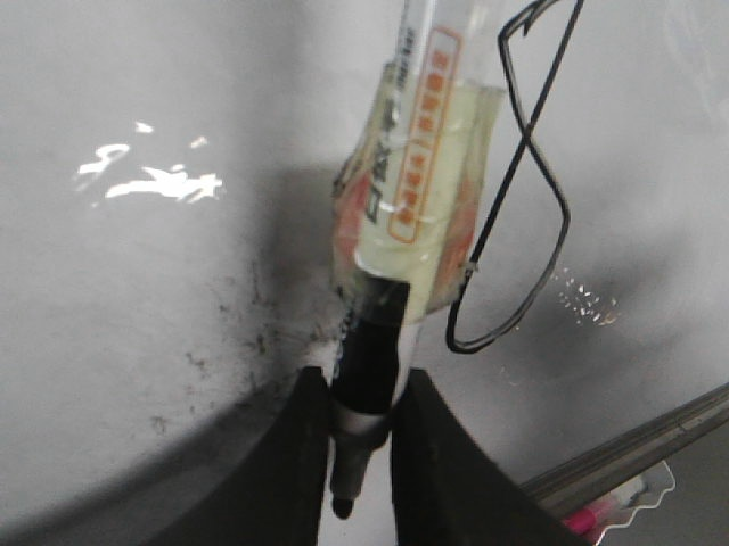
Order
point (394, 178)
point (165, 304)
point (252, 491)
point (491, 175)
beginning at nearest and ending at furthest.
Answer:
point (252, 491) → point (394, 178) → point (165, 304) → point (491, 175)

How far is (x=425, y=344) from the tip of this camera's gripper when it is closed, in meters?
0.047

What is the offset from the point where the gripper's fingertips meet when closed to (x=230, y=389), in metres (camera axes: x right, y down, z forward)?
(-0.030, -0.002, 0.009)

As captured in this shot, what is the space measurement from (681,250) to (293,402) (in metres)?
0.205

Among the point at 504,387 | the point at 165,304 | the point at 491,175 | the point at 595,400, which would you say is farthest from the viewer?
the point at 595,400

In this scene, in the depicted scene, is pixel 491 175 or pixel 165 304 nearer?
pixel 165 304

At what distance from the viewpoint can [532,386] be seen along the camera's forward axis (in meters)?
0.195

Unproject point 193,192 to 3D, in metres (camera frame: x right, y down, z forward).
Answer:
(-0.034, -0.011, 0.112)

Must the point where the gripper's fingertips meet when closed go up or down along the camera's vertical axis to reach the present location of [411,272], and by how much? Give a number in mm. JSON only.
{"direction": "up", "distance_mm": 29}

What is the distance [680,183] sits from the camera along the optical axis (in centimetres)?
22.6

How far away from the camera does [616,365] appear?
0.741 ft

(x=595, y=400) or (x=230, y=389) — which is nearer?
(x=230, y=389)

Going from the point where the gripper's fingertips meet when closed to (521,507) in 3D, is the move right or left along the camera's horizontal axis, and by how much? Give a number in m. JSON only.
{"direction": "right", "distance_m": 0.019}

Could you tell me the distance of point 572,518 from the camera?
1.338 feet

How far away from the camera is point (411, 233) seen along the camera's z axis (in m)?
0.096

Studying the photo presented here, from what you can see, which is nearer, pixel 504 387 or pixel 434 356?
pixel 434 356

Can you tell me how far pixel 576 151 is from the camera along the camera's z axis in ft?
0.597

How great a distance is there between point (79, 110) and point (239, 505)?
7.2cm

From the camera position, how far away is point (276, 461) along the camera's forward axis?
0.078m

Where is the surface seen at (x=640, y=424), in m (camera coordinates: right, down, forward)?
(0.121, 0.077, 0.250)

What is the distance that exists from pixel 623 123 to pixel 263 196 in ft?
0.446

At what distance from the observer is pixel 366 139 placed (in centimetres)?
9.8

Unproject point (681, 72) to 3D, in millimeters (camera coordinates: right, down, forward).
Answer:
(117, -66, 209)

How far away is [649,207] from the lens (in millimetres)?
216

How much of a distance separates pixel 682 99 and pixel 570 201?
0.235 feet
